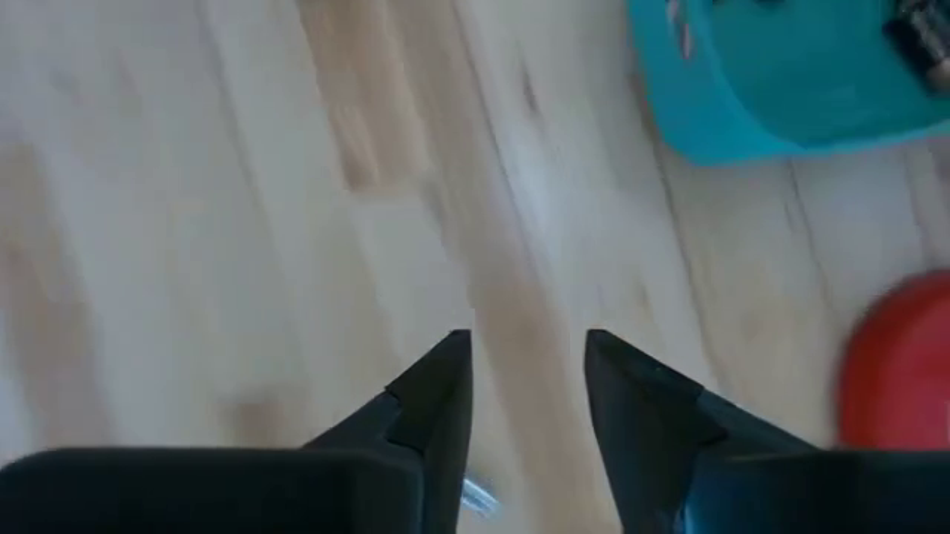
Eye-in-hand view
Question: Is the black-and-copper battery seen at (918,28) located at a straight-line distance greater than 130 millimeters from the gripper's fingertips? (yes/no)
Answer: Yes

Question: Which sideways direction should the gripper take to line up with the blue bin seen at (793,82)?
Answer: Right

